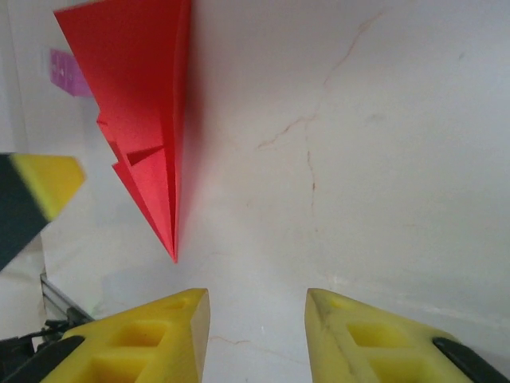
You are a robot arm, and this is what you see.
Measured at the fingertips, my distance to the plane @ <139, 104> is 0.17m.
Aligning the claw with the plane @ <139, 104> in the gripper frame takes 0.08m to the left and 0.03m up.
